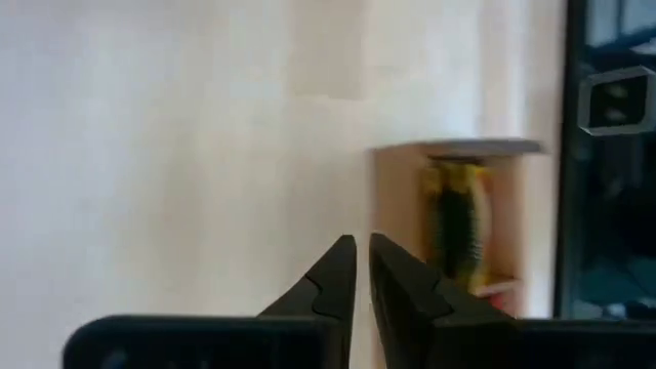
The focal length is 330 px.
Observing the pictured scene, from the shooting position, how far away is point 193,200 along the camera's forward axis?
17.0cm

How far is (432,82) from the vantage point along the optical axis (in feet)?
0.734

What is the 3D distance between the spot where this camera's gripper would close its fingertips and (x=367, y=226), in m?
0.100

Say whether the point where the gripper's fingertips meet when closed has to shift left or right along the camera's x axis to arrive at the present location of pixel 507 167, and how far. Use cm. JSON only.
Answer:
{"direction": "right", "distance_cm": 9.4}

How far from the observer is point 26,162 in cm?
14.3

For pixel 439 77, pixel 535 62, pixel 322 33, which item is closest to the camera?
pixel 322 33

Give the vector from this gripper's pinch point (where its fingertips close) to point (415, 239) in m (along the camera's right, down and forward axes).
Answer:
(0.032, 0.007, 0.056)

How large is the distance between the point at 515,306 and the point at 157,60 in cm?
23.9

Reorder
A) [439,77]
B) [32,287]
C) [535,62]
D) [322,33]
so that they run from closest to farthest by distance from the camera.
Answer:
[32,287] → [322,33] → [439,77] → [535,62]

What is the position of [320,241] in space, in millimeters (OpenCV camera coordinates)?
(-6, 32, 198)

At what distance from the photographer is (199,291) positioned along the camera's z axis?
173 millimetres

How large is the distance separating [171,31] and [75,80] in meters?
0.049

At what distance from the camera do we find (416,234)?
16.6 centimetres

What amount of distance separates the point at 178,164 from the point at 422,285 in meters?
0.141

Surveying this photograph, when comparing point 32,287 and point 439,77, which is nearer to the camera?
point 32,287

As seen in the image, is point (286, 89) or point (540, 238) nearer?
point (286, 89)

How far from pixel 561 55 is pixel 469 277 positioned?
8.84 inches

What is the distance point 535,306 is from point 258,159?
259 mm

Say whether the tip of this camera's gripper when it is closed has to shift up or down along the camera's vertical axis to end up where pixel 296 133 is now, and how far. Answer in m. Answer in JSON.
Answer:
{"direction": "up", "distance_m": 0.050}

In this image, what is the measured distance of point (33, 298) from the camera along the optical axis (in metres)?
0.146

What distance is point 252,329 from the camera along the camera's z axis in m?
0.034

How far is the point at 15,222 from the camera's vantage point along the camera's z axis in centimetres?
14.2

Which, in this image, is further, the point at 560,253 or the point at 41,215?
the point at 560,253

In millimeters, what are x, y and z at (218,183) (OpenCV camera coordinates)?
(-59, -2, 174)

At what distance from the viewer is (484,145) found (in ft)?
0.529

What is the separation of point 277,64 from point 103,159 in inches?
3.89

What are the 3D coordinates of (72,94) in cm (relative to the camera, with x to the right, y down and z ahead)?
(-11.7, -4.2, 14.8)
